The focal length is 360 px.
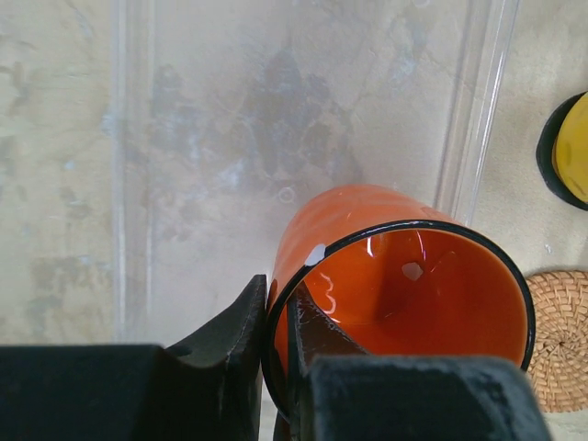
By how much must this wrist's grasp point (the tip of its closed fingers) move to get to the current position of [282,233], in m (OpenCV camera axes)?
(-0.004, -0.017, 0.114)

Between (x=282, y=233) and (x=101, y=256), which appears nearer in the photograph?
(x=282, y=233)

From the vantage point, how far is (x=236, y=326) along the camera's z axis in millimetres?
90

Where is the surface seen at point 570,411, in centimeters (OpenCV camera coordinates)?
(19.6, 13.6, 25.6)

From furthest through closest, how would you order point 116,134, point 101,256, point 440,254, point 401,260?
point 101,256 → point 116,134 → point 401,260 → point 440,254

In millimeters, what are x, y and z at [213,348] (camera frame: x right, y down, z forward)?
(-18, 26, 75)

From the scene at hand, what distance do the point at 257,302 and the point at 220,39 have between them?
20.3 centimetres

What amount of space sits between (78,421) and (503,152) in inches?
10.25

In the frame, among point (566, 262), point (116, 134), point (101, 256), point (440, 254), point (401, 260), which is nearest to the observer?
point (440, 254)

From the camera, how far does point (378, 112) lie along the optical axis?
237mm

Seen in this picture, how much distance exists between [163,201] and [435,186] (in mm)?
196

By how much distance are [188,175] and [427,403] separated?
25.5 centimetres

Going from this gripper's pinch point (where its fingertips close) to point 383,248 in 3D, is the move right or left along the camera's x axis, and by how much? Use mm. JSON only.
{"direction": "right", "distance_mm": 52}

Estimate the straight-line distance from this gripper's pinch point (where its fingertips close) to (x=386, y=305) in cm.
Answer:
7.0

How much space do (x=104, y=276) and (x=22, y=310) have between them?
0.089 meters

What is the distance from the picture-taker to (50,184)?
27.9cm

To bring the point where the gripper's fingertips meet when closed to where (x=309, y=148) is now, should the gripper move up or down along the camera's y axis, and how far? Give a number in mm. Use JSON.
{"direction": "up", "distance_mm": 77}

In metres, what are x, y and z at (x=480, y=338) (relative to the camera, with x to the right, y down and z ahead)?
(0.069, 0.044, 0.135)

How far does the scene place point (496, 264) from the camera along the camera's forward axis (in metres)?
0.119

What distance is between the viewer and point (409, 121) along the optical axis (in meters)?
0.235

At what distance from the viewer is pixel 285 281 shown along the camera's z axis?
10.9 cm

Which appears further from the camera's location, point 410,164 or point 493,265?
point 410,164

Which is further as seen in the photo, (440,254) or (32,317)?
(32,317)

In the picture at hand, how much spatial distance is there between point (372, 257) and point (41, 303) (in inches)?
11.31

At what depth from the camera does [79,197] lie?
10.93 inches

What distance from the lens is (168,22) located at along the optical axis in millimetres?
243

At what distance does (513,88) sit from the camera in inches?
8.79
